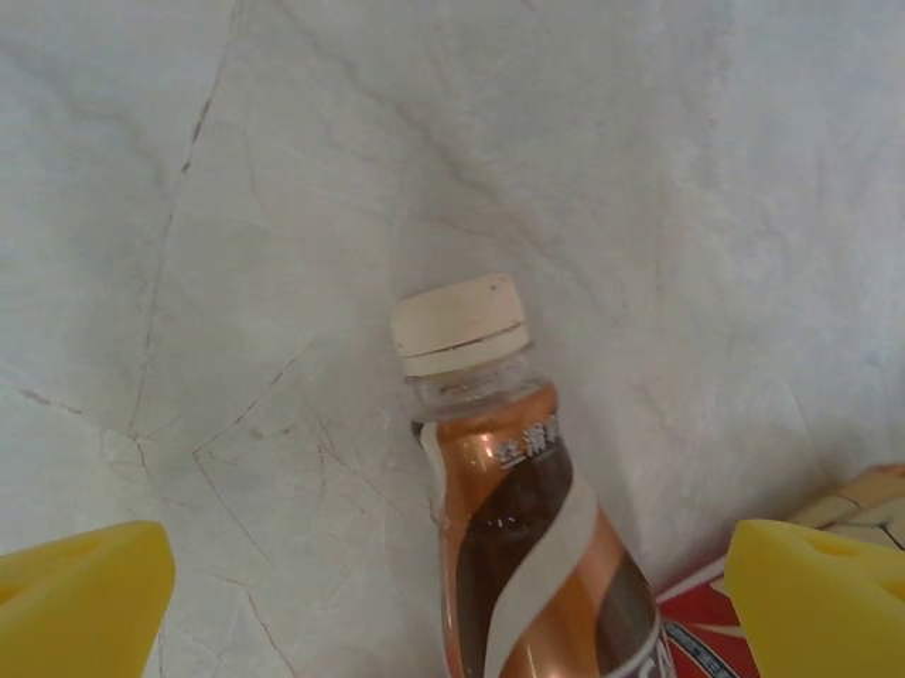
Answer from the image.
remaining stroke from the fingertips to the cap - 4 cm
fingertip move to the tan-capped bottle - right 2 cm, down 3 cm, forward 2 cm
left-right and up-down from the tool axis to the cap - right 0 cm, up 2 cm
